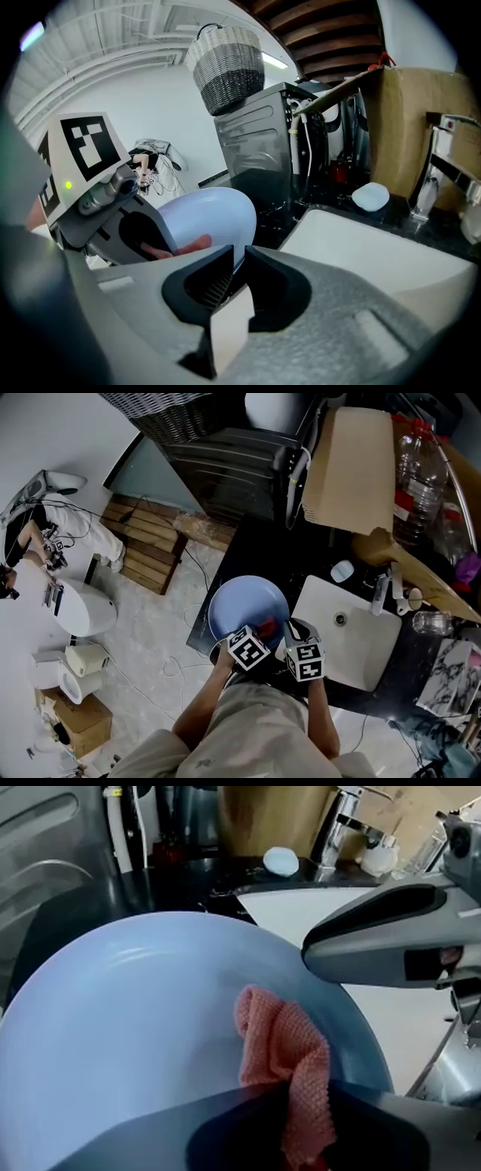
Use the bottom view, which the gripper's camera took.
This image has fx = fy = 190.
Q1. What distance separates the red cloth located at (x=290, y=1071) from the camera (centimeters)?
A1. 9.4

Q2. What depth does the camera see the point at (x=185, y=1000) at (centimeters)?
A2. 15.0

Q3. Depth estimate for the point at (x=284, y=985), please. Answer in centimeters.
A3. 13.8

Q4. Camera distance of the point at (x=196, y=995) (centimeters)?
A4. 15.1

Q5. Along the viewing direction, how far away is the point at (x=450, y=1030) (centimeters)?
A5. 13.4

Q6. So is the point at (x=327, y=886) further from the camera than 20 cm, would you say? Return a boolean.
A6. True

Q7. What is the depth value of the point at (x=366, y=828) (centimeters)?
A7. 21.5

